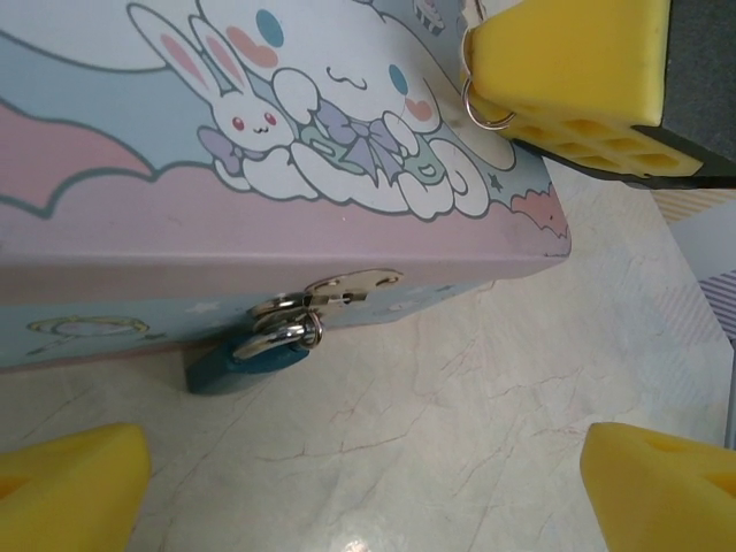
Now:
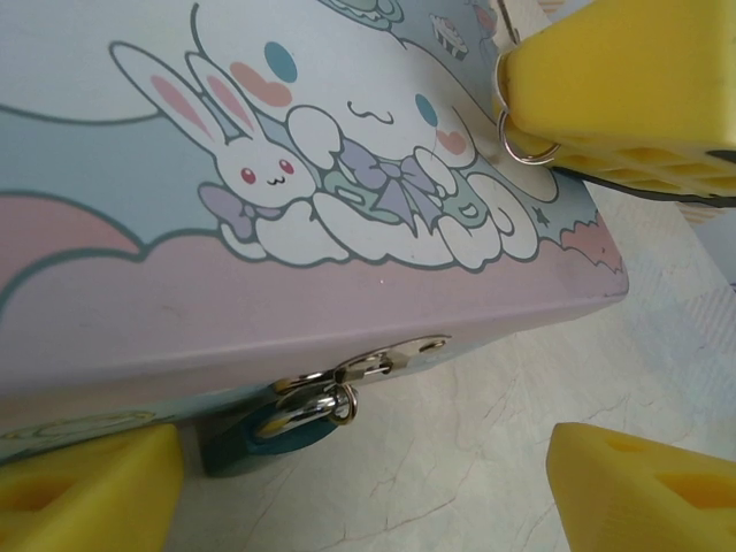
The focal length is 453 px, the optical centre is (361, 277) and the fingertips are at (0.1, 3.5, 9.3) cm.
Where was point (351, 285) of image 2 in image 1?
[318, 219]
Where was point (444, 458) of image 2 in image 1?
[400, 399]
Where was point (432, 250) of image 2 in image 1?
[390, 199]
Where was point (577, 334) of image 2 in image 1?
[540, 307]
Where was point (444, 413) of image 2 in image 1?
[404, 361]
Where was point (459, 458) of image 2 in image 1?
[414, 401]
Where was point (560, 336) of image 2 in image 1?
[523, 307]
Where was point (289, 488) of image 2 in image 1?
[257, 406]
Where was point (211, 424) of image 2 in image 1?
[193, 351]
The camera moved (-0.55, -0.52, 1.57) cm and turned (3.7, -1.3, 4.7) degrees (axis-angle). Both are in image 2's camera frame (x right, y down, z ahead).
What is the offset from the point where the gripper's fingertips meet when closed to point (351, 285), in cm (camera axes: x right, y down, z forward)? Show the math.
Same point in image 1: (318, 219)
Lens distortion: small
With the camera's turn undone = (318, 219) rotated by (-3.7, 1.3, -4.7) degrees = (325, 252)
Parallax in y = 252 − 285 = -33 px
Pixels from centre = 252 − 277 = -25 px
Depth = (focal length × move down − pixels from centre × move ahead) / parallax = (453 × (-0.52) − (-25) × 1.57) / (-33) = (-235.56 − (-39.25)) / (-33) = -196.31 / (-33) = 5.9 cm
Right of the camera = (x − centre x) × depth / focal length = (351 − 361) × 5.9 / 453 = -0.1 cm
Down from the camera = (y − centre y) × depth / focal length = (285 − 277) × 5.9 / 453 = 0.1 cm
From the fingertips = (right, down, depth) − fingertips = (-0.1, 0.1, 5.9) − (0.1, 3.5, 9.3) = (-0.2, -3.4, -3.4) cm
Is that point where the fingertips would close? no
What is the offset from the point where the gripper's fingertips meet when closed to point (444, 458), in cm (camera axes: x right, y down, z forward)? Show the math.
Same point in image 1: (400, 399)
Lens distortion: small
With the camera's turn undone = (400, 399) rotated by (-3.7, 1.3, -4.7) degrees = (423, 427)
Parallax in y = 427 − 458 = -31 px
Pixels from centre = 427 − 277 = 150 px
Depth = (focal length × move down − pixels from centre × move ahead) / parallax = (453 × (-0.52) − 150 × 1.57) / (-31) = (-235.56 − 235.5) / (-31) = -471.06 / (-31) = 15.2 cm
Right of the camera = (x − centre x) × depth / focal length = (444 − 361) × 15.2 / 453 = 2.8 cm
Down from the camera = (y − centre y) × depth / focal length = (458 − 277) × 15.2 / 453 = 6.1 cm
From the fingertips = (right, down, depth) − fingertips = (2.8, 6.1, 15.2) − (0.1, 3.5, 9.3) = (2.7, 2.6, 5.9) cm
Is that point where the fingertips would close? no
